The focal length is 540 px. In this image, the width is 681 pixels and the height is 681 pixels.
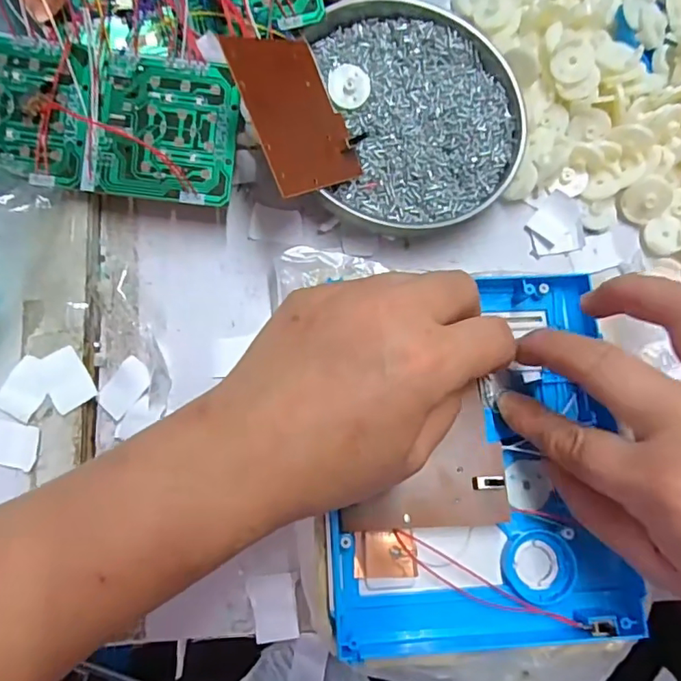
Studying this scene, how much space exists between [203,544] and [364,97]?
0.811 feet

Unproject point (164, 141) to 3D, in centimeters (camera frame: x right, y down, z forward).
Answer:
(-8.9, -10.1, 27.5)

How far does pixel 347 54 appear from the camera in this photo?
310 millimetres

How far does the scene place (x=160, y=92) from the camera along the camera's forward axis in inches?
10.87

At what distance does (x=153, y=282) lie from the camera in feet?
0.964

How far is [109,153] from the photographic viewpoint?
274 mm

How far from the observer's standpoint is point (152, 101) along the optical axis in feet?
0.905

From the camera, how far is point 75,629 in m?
0.169

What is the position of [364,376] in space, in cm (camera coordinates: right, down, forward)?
(0.8, 1.2, 18.7)

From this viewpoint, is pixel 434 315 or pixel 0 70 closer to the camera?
pixel 434 315

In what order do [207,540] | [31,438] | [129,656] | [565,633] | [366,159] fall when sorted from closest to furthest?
[207,540], [565,633], [31,438], [366,159], [129,656]

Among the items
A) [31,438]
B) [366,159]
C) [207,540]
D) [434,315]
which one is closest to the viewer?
[207,540]

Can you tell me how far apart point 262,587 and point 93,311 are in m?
0.165

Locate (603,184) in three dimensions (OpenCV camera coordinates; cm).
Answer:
(15.0, -8.9, 31.0)

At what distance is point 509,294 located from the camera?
0.893 ft

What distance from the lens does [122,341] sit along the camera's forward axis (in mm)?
287

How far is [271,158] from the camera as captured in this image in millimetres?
244

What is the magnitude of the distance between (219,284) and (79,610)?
17.2cm

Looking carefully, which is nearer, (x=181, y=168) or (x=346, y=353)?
(x=346, y=353)

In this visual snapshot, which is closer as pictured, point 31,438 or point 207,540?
point 207,540

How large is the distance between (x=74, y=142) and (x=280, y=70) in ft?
0.362

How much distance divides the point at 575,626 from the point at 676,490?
0.306ft

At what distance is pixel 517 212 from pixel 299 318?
175 mm
